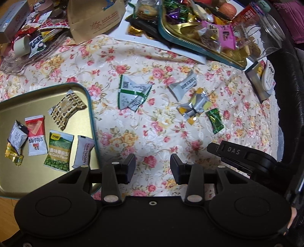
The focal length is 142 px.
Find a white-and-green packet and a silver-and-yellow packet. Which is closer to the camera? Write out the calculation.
White-and-green packet: at (133, 95), depth: about 24.3 cm
Silver-and-yellow packet: at (193, 107), depth: about 28.9 cm
Comparison: 24.3 < 28.9
Closer: white-and-green packet
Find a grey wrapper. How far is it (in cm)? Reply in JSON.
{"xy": [183, 85], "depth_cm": 28.3}
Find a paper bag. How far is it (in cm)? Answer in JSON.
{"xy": [99, 19], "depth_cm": 22.1}
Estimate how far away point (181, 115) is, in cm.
29.7
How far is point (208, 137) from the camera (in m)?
0.307
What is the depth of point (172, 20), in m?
0.241
